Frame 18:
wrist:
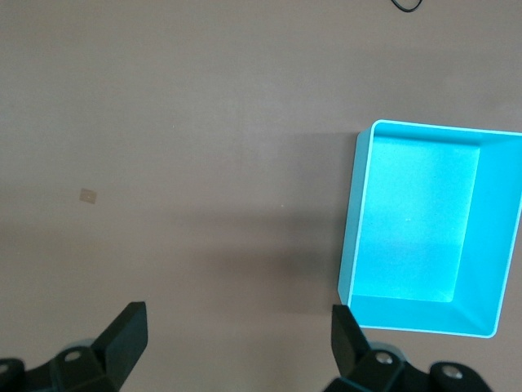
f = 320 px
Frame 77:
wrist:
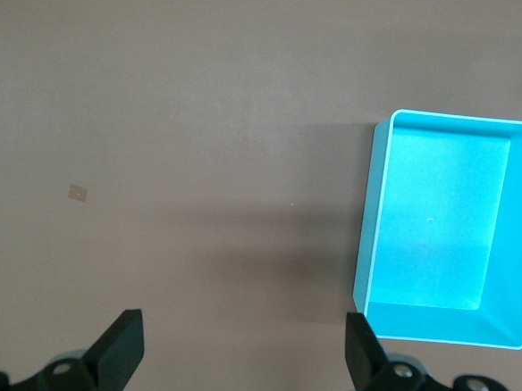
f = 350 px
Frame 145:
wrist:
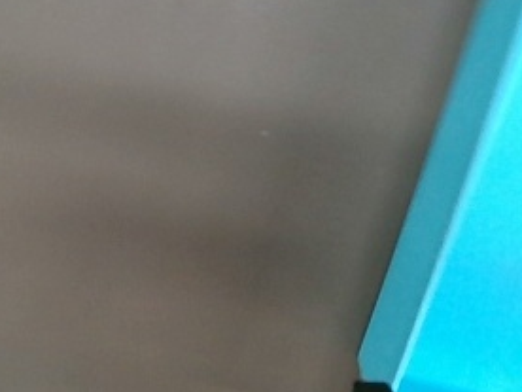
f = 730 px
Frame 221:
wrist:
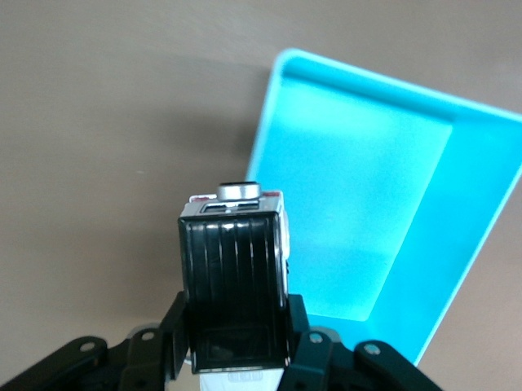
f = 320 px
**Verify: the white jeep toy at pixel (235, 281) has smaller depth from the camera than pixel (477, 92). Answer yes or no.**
Yes.

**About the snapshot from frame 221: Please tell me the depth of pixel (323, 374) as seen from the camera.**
The depth of pixel (323, 374) is 9.1 cm.

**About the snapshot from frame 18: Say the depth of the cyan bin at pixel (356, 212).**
In camera coordinates, the cyan bin at pixel (356, 212) has a depth of 50.0 cm.

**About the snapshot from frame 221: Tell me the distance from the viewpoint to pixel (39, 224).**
The camera sees pixel (39, 224) at a depth of 36.5 cm.

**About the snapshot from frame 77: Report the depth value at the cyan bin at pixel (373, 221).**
Measured from the camera, the cyan bin at pixel (373, 221) is 49.2 cm away.

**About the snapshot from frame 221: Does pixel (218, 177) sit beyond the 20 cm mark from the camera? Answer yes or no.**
Yes.

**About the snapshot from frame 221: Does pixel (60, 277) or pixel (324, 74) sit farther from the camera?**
Between pixel (60, 277) and pixel (324, 74), the one lying at greater depth is pixel (60, 277).

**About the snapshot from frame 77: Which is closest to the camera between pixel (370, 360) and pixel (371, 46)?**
Pixel (370, 360) and pixel (371, 46) differ in depth, and the closer of them is pixel (370, 360).

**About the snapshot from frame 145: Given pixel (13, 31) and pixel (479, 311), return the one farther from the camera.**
Between pixel (13, 31) and pixel (479, 311), the more distant from the lens is pixel (479, 311).

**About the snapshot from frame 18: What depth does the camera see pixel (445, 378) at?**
The depth of pixel (445, 378) is 9.4 cm.

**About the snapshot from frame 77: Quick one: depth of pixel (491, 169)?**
Pixel (491, 169) appears at a camera distance of 54.6 cm.

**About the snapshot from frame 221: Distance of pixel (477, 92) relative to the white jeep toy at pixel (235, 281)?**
The 3D distance between the white jeep toy at pixel (235, 281) and pixel (477, 92) comes to 37.5 cm.

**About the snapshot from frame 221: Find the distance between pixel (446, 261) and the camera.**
The distance from the camera to pixel (446, 261) comes out to 33.3 cm.

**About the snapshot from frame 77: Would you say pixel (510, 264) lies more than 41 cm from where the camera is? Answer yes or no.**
Yes.

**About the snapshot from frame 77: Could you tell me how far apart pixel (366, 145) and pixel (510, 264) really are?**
The real-world distance between pixel (366, 145) and pixel (510, 264) is approximately 28.6 cm.

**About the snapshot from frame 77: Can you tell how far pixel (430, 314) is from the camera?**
Pixel (430, 314) sits 55.1 cm from the camera.

